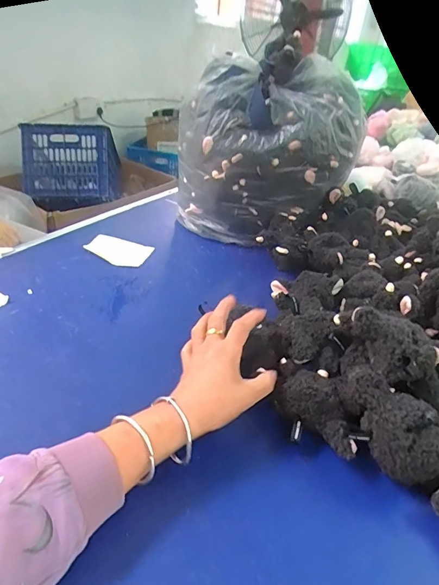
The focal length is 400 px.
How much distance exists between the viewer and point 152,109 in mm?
2104

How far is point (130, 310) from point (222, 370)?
0.860ft

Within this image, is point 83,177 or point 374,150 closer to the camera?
point 374,150

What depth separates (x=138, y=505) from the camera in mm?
361

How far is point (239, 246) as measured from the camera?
84.7cm

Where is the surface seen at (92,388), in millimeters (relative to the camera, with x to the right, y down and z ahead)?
(-156, 118, 487)

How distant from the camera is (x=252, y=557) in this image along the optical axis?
13.47 inches

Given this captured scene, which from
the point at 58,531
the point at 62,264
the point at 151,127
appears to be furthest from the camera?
the point at 151,127

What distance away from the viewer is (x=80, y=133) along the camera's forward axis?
1.487m

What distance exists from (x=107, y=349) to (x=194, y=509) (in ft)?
0.824

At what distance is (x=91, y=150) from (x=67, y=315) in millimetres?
1173

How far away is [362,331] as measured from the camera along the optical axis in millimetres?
437

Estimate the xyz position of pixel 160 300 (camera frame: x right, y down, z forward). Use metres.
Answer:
(-0.098, 0.013, 0.653)

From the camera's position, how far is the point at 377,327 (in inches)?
16.93

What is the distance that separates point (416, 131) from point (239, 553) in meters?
1.386

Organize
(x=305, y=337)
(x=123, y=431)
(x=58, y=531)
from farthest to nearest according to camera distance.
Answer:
(x=305, y=337), (x=123, y=431), (x=58, y=531)

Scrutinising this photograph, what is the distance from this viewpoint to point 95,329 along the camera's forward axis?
1.893 ft

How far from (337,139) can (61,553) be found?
29.30 inches

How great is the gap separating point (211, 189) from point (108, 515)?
61.1 centimetres

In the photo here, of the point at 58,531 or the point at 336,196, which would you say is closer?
the point at 58,531

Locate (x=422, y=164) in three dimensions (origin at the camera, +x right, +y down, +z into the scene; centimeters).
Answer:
(60.9, -38.4, 119.3)

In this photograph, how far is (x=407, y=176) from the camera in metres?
1.146
